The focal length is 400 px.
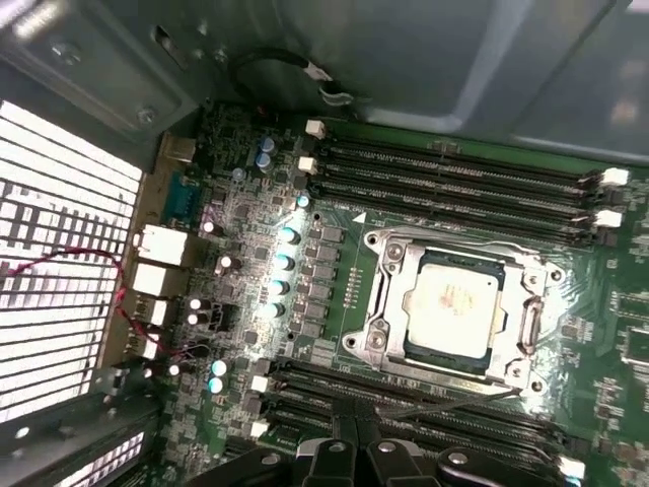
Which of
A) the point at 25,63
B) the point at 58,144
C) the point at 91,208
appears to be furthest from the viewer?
the point at 91,208

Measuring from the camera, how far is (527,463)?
191 mm

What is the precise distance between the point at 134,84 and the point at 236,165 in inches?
3.34

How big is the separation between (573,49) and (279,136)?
14.6 cm

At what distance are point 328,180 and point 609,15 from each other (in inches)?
5.31

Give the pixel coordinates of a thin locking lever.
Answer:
(461, 401)

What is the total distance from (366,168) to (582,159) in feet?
0.364

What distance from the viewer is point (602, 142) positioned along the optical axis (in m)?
0.191

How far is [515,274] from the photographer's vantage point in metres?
0.198

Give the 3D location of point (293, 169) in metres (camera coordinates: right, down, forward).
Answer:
(-0.016, -0.044, 0.224)

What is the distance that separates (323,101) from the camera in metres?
0.216

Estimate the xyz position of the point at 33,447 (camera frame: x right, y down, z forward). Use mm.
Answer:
(-112, 77, 155)

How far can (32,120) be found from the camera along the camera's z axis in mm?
135

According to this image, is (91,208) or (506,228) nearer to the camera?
(91,208)

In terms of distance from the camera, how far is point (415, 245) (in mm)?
207

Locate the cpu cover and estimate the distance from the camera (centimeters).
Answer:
[390, 305], 20.6 centimeters

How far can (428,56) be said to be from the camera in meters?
0.159

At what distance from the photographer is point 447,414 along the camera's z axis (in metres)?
0.200

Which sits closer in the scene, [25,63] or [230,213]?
[25,63]
